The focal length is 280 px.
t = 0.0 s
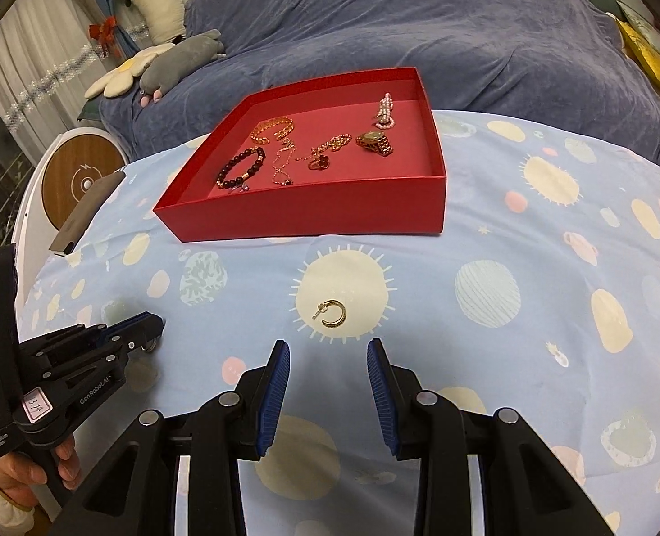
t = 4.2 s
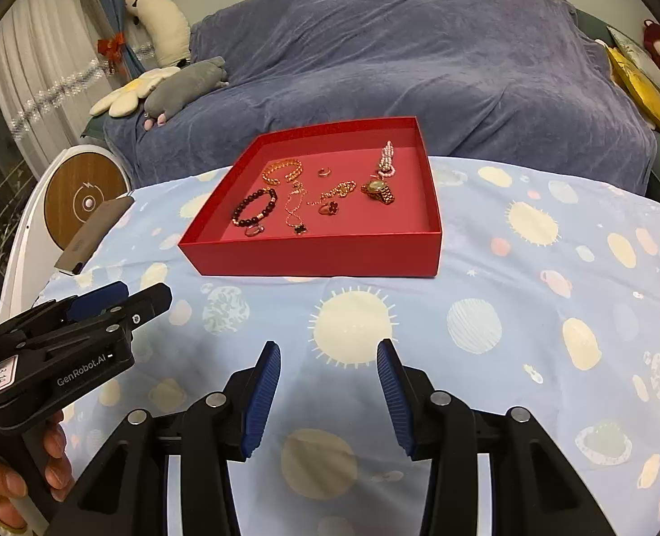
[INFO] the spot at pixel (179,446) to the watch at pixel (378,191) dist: 281 millimeters
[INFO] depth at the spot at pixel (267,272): 255 millimeters
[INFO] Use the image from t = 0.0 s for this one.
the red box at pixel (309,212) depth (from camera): 188 millimeters
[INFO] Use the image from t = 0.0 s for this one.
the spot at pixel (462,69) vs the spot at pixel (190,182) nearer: The spot at pixel (190,182)
